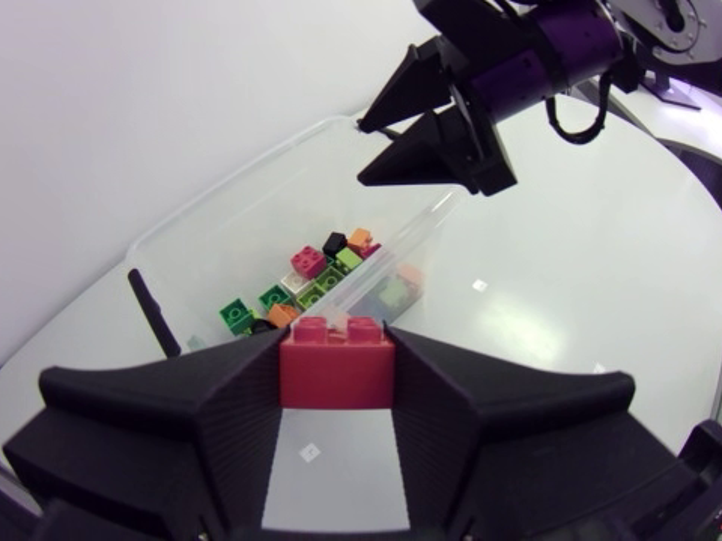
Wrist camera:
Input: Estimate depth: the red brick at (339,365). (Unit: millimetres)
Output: Maybe 94 mm.
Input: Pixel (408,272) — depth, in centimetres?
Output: Somewhere near 32.4 cm.
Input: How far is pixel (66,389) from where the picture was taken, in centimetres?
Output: 3.4 cm, roughly.
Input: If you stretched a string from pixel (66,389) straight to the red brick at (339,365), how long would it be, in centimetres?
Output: Best guess: 7.0 cm.
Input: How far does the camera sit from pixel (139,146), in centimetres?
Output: Somewhere near 43.7 cm.
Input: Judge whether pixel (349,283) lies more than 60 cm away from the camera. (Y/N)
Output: N
